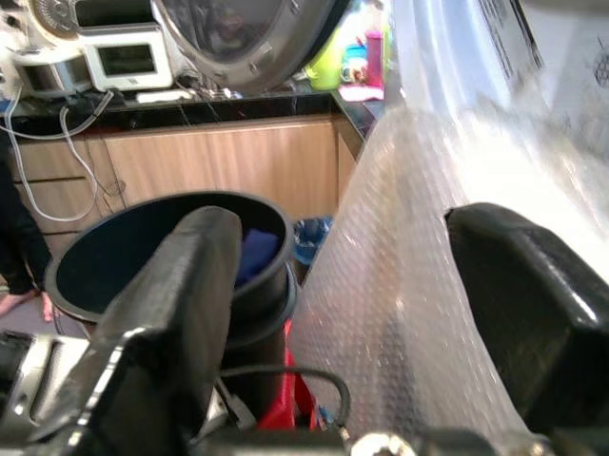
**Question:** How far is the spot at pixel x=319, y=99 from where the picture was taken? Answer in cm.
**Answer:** 109.4 cm

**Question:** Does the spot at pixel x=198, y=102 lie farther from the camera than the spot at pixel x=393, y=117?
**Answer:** yes

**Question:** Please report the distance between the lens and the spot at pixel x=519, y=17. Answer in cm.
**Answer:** 16.7 cm

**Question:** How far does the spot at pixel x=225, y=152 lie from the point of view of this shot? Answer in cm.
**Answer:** 114.6 cm

